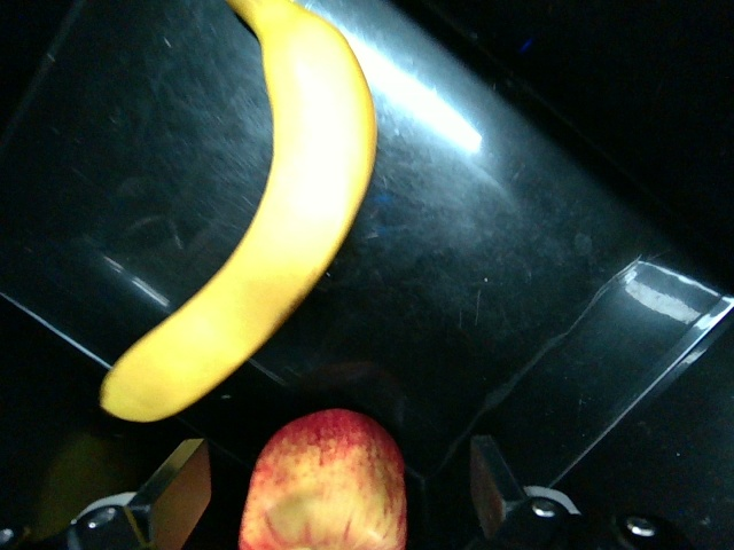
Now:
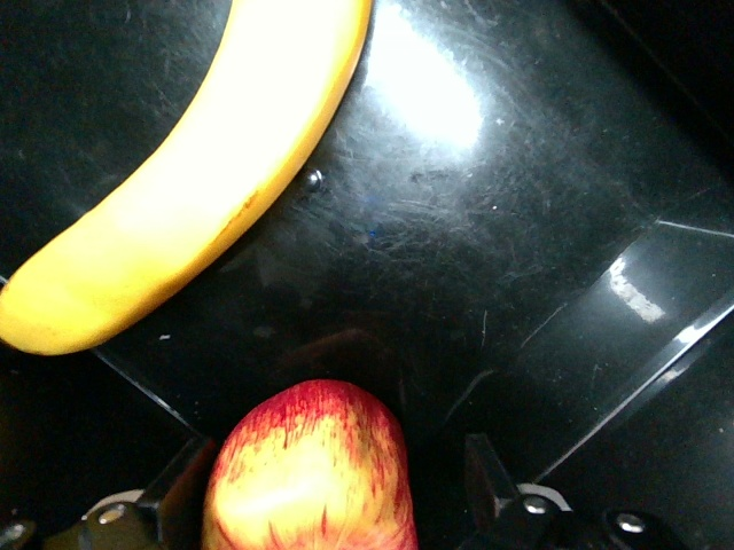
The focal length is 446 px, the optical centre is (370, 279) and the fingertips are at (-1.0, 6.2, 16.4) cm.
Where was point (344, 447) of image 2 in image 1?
[368, 475]
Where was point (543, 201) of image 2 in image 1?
[525, 272]
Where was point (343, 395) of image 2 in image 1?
[367, 430]
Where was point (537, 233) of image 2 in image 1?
[522, 297]
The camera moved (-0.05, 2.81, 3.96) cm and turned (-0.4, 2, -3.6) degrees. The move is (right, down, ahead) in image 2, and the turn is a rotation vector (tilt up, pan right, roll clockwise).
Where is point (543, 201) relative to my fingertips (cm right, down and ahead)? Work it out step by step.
In image 1: (525, 272)
Lens distortion: small
With the camera's turn undone = (525, 272) rotated by (0.4, -2, 3.6) degrees = (508, 278)
Disparity in y = 278 − 201 = 77 px
Pixels from centre = 278 − 279 = -1 px
Depth = (focal length × move down − pixels from centre × move ahead) / disparity = (446 × 2.81 − (-1) × 3.96) / 77 = (1253.26 − (-3.96)) / 77 = 1257.22 / 77 = 16.3 cm
Right of the camera = (x − centre x) × depth / focal length = (543 − 370) × 16.3 / 446 = 6.3 cm
Down from the camera = (y − centre y) × depth / focal length = (201 − 279) × 16.3 / 446 = -2.9 cm
From the fingertips = (right, down, depth) − fingertips = (6.3, -2.9, 16.3) − (-1.0, 6.2, 16.4) = (7.3, -9.1, -0.1) cm
Would closing now pinch that exact spot? no
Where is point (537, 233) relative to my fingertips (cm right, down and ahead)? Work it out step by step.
In image 1: (522, 297)
Lens distortion: small
With the camera's turn undone = (522, 297) rotated by (0.4, -2, 3.6) degrees = (503, 303)
Disparity in y = 303 − 233 = 70 px
Pixels from centre = 303 − 279 = 24 px
Depth = (focal length × move down − pixels from centre × move ahead) / disparity = (446 × 2.81 − 24 × 3.96) / 70 = (1253.26 − 95.04) / 70 = 1158.22 / 70 = 16.5 cm
Right of the camera = (x − centre x) × depth / focal length = (537 − 370) × 16.5 / 446 = 6.2 cm
Down from the camera = (y − centre y) × depth / focal length = (233 − 279) × 16.5 / 446 = -1.7 cm
From the fingertips = (right, down, depth) − fingertips = (6.2, -1.7, 16.5) − (-1.0, 6.2, 16.4) = (7.2, -7.9, 0.1) cm
Would closing now pinch that exact spot? no
